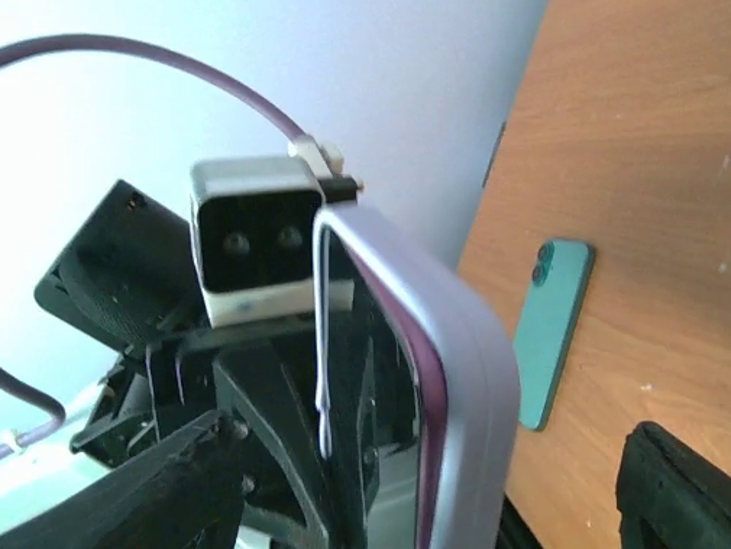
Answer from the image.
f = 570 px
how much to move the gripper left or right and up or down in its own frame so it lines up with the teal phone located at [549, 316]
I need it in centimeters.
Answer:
right 9 centimeters / down 18 centimeters
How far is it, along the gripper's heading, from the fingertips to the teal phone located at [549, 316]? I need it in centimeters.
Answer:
29 centimeters
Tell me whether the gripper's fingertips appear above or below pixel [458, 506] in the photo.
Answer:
above
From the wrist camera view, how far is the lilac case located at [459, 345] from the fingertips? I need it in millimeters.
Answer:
27 millimeters
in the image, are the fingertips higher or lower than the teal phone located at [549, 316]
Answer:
lower
